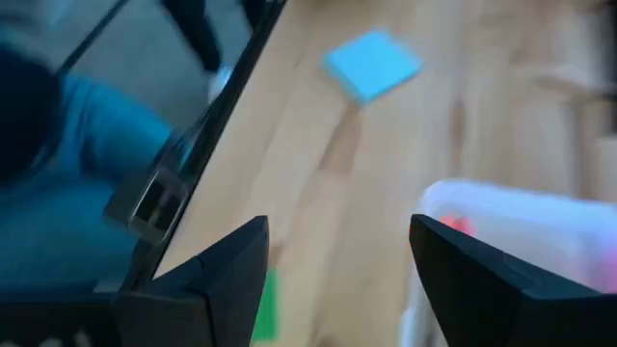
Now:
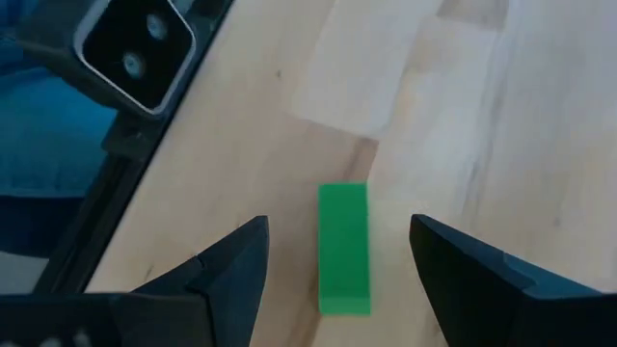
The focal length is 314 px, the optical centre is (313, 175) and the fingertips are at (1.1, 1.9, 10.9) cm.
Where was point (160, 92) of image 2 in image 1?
[165, 228]
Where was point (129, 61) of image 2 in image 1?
[153, 216]
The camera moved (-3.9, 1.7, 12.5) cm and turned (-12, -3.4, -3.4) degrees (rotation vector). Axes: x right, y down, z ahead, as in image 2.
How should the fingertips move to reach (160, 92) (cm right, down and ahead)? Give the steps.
In image 1: (165, 228)
Lens distortion: small
Without the rotation = (165, 228) rotated by (12, 3.4, 3.4) degrees = (188, 153)
Disparity in y = 153 - 92 = 61 px
Pixels from centre = 153 - 175 = -22 px
Depth = (focal length · move down - pixels from centre · move ahead) / disparity = (314 · 1.7 - (-22) · 12.5) / 61 = (533.8 - (-275)) / 61 = 808.8 / 61 = 13.3 cm
Right of the camera = (x - centre x) · depth / focal length = (160 - 313) · 13.3 / 314 = -6.5 cm
Down from the camera = (y - centre y) · depth / focal length = (92 - 175) · 13.3 / 314 = -3.5 cm
Offset = (right, down, depth) - fingertips = (-6.5, -3.5, 13.3) - (1.1, 1.9, 10.9) = (-7.6, -5.4, 2.4) cm
Between the fingers? no
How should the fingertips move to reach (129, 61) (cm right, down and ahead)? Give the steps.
In image 1: (153, 216)
Lens distortion: small
Without the rotation = (153, 216) rotated by (12, 3.4, 3.4) degrees = (176, 141)
Disparity in y = 141 - 61 = 80 px
Pixels from centre = 141 - 175 = -34 px
Depth = (focal length · move down - pixels from centre · move ahead) / disparity = (314 · 1.7 - (-34) · 12.5) / 80 = (533.8 - (-425)) / 80 = 958.8 / 80 = 12.0 cm
Right of the camera = (x - centre x) · depth / focal length = (129 - 313) · 12.0 / 314 = -7.0 cm
Down from the camera = (y - centre y) · depth / focal length = (61 - 175) · 12.0 / 314 = -4.4 cm
Offset = (right, down, depth) - fingertips = (-7.0, -4.4, 12.0) - (1.1, 1.9, 10.9) = (-8.1, -6.3, 1.1) cm
Between the fingers? no
